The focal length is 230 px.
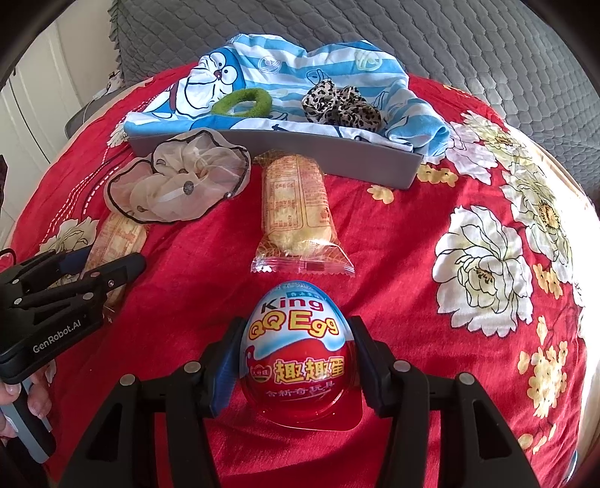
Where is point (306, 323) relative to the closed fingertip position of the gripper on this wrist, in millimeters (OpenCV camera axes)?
(2, -14, -45)

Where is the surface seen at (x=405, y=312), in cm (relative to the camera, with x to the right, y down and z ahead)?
(6.3, 2.9, 12.3)

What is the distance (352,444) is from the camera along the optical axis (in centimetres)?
8.9

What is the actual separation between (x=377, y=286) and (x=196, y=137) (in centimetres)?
17.0

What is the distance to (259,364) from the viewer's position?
77 mm

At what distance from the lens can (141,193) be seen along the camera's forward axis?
12.4cm

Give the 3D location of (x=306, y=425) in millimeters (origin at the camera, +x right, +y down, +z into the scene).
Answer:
(3, 68, 79)

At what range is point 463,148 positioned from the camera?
195mm

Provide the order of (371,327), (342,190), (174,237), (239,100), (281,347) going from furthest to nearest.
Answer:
(239,100), (342,190), (174,237), (371,327), (281,347)

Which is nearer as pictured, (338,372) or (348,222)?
(338,372)

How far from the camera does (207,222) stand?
15.4cm

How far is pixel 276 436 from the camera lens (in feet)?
0.301

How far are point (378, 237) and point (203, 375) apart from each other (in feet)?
0.427

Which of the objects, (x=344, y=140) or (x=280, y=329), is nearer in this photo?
(x=280, y=329)

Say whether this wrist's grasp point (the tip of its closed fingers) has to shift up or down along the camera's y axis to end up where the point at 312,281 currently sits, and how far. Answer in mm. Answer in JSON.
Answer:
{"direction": "up", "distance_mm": 25}

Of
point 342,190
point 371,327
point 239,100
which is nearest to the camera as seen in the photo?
point 371,327

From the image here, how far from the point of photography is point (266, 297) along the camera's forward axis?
0.098 metres

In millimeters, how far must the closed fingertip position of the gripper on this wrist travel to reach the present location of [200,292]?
65

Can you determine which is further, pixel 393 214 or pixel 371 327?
pixel 393 214

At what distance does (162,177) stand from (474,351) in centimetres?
23.1

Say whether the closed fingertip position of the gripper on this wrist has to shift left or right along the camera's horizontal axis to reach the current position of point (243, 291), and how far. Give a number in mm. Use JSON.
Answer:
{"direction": "left", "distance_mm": 34}

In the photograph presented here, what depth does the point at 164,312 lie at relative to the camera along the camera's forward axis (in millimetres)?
127

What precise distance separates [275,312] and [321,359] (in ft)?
0.083

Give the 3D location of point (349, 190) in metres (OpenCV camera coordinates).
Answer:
(0.040, -0.057, 0.172)

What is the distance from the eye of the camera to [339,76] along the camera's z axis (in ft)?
0.800

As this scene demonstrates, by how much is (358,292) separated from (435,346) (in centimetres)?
5.8

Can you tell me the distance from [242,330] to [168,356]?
6.2 centimetres
